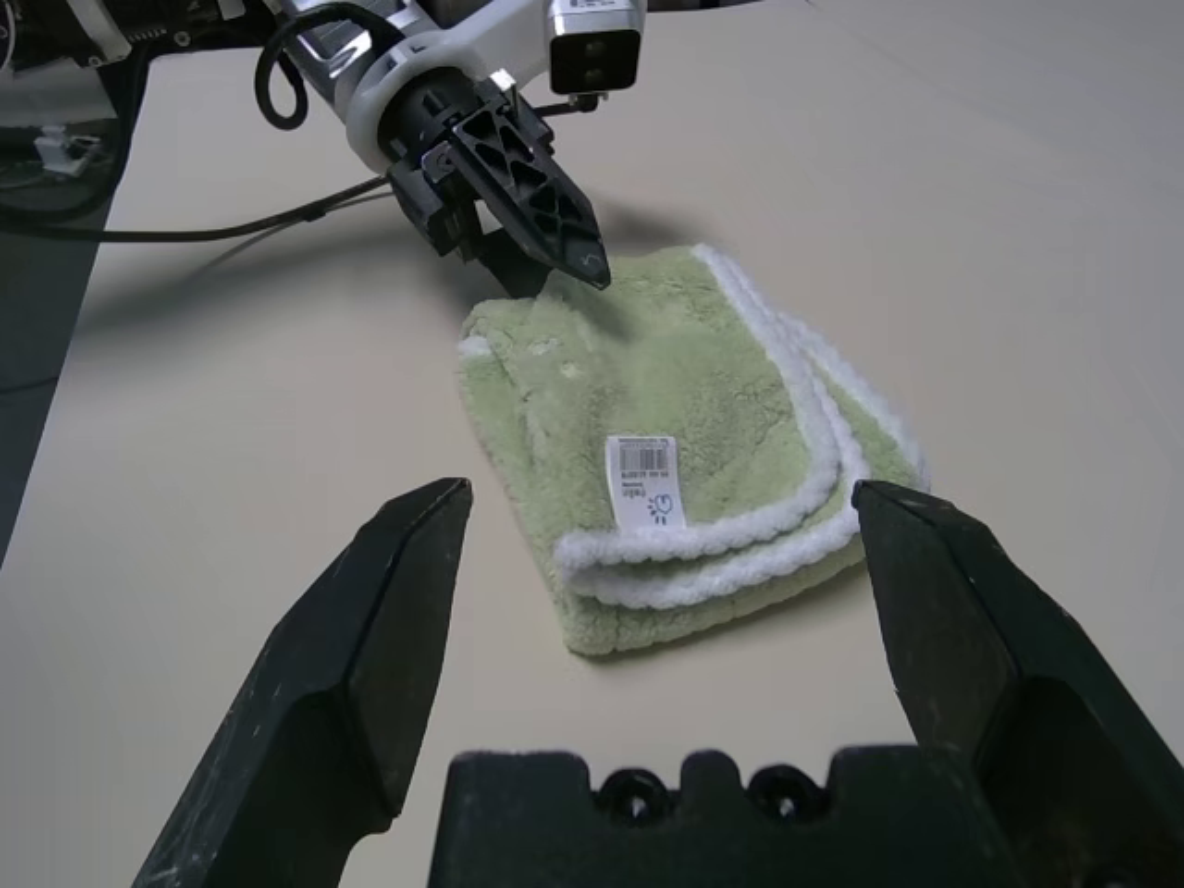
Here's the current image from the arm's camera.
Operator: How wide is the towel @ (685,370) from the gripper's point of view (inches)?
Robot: Approximately 5.7 in.
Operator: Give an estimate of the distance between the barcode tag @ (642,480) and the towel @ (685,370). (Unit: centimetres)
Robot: About 6.3 cm.
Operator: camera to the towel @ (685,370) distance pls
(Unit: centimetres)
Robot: The towel @ (685,370) sits about 27.8 cm away.
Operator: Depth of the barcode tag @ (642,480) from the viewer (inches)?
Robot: Depth: 9.2 in.
